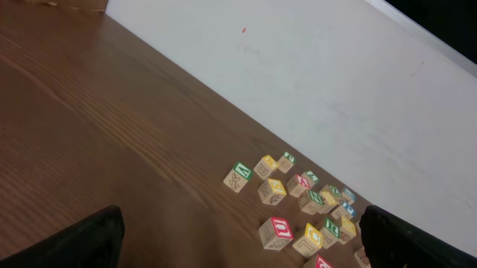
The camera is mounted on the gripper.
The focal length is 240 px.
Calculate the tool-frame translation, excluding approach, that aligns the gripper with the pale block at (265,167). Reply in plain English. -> It's 4.6 cm right and 17.3 cm down in the gripper's frame.
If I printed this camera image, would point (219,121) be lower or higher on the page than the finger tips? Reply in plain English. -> In the camera image, point (219,121) appears higher than the finger tips.
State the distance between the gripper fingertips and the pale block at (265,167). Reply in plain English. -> 34.3 cm from the fingertips.
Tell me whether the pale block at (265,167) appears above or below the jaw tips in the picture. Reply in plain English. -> In the picture, the pale block at (265,167) is above the jaw tips.
